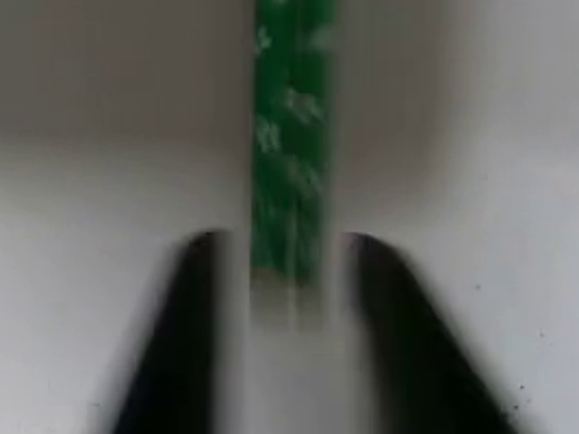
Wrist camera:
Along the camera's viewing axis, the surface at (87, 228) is 16.1 centimetres out.
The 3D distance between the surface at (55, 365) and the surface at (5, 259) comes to 3.0 centimetres.
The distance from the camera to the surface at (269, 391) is 17.5 centimetres.
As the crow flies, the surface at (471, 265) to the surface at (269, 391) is 5.7 centimetres.
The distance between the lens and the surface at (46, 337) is 16.8 centimetres.
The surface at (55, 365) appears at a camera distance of 17.1 centimetres.
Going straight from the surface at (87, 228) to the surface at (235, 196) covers 3.5 centimetres.
